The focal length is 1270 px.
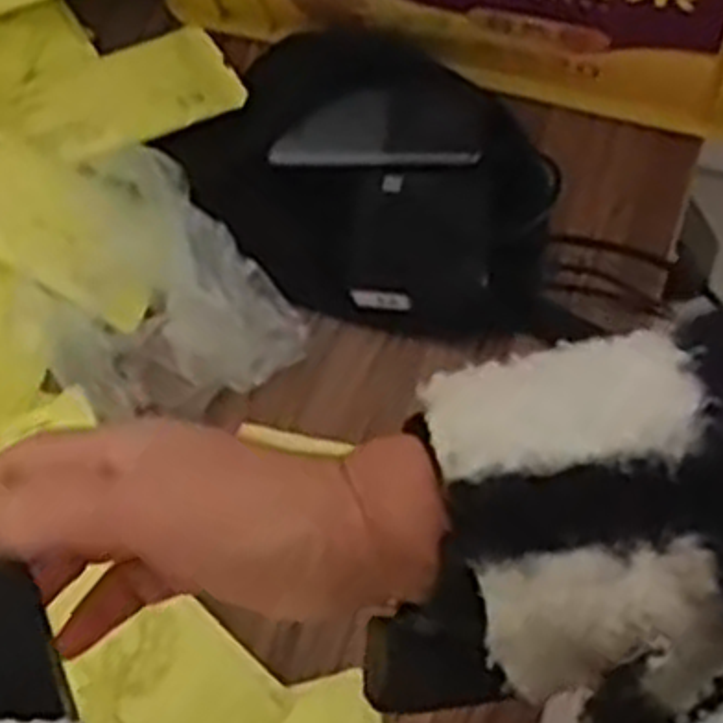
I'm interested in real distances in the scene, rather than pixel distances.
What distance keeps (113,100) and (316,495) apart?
50.1 cm

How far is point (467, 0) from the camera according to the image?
2.384 ft

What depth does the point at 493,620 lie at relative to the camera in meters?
0.39

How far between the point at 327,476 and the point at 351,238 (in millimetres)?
378

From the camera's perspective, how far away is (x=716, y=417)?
1.232 ft

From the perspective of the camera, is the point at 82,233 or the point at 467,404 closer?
the point at 467,404

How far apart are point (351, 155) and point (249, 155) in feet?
0.20

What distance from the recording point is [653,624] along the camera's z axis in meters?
0.38

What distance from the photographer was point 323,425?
0.76 m

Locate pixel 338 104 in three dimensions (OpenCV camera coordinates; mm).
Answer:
(-15, -162, 792)

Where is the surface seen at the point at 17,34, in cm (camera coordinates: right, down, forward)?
(-23.1, -22.0, 84.1)

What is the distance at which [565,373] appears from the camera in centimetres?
40.0

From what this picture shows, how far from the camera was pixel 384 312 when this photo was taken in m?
0.77

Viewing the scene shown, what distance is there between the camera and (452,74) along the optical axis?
802 millimetres

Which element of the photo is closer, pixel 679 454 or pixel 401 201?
pixel 679 454

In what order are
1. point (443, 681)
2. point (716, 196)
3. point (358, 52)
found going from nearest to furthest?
point (443, 681), point (358, 52), point (716, 196)

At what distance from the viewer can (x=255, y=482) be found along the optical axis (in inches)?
15.44

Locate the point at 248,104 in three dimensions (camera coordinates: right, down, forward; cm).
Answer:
(-7.3, -16.6, 81.5)

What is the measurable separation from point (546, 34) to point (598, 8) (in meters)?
0.05

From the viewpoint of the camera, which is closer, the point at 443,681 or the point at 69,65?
the point at 443,681

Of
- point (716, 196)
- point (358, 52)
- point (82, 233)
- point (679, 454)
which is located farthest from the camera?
point (716, 196)

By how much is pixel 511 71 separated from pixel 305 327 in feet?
0.69

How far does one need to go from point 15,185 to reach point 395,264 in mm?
230
